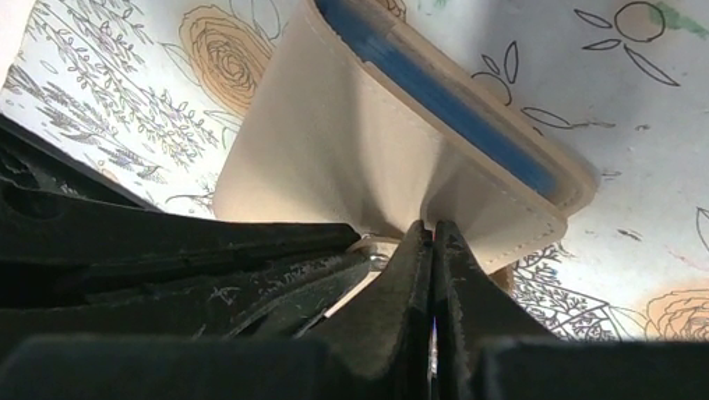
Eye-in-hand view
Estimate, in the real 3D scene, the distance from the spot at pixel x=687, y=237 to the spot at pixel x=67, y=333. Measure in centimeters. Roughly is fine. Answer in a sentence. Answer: The vector from the spot at pixel x=687, y=237 to the spot at pixel x=67, y=333 has a length of 12 centimeters.
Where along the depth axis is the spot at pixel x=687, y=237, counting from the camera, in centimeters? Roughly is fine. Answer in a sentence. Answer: In camera coordinates, the spot at pixel x=687, y=237 has a depth of 12 centimeters.
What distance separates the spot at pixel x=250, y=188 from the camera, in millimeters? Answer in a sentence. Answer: The range from the camera to the spot at pixel x=250, y=188 is 184 millimeters.
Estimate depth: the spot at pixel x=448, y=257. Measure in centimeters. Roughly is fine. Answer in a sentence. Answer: The range from the camera to the spot at pixel x=448, y=257 is 12 centimeters.
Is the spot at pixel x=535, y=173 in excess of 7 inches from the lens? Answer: no
